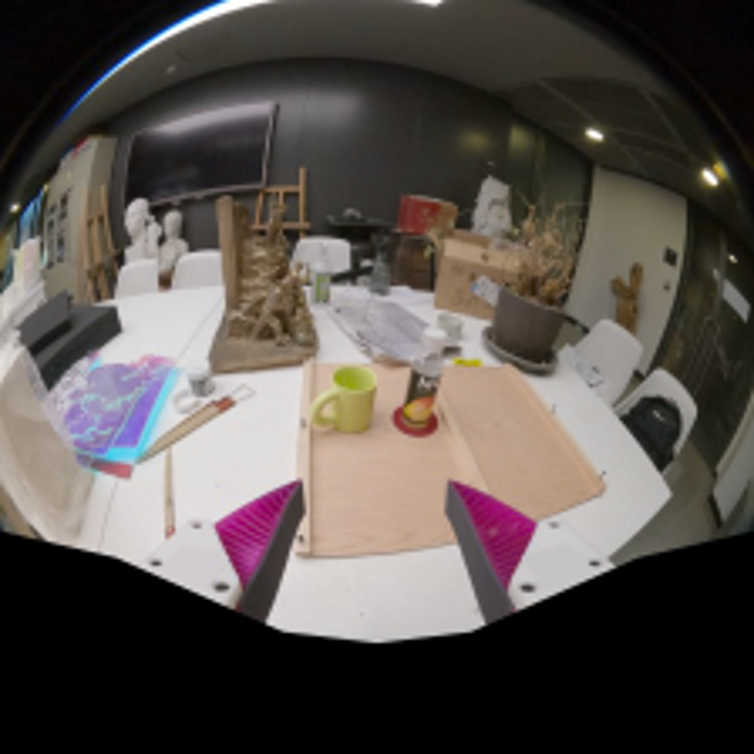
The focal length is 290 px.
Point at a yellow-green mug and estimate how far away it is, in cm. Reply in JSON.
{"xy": [351, 395], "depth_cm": 46.4}
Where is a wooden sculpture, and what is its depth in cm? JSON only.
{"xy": [267, 321], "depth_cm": 65.6}
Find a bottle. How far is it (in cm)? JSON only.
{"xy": [425, 371], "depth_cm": 48.7}
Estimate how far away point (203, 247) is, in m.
2.104
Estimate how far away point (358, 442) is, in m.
0.501
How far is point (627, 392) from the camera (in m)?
2.541
